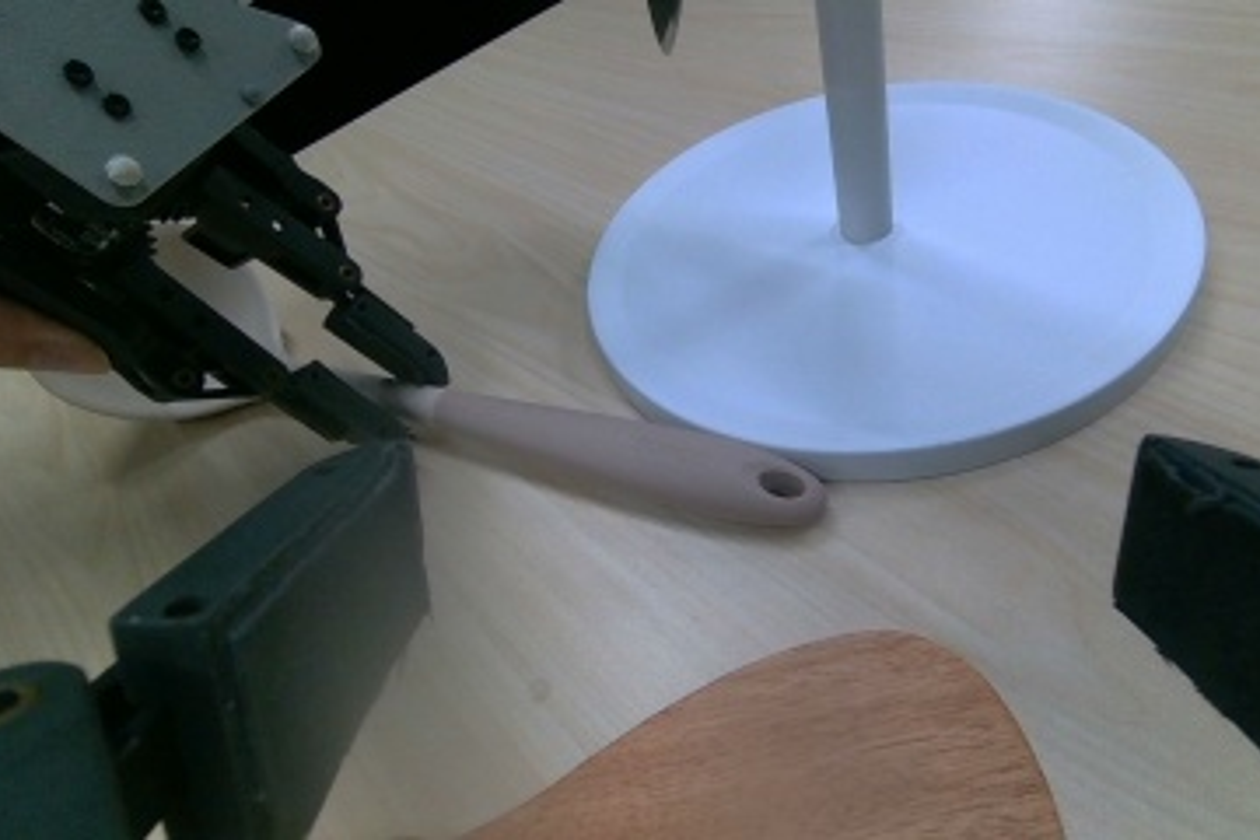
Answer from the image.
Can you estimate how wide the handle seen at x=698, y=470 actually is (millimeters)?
20 millimeters
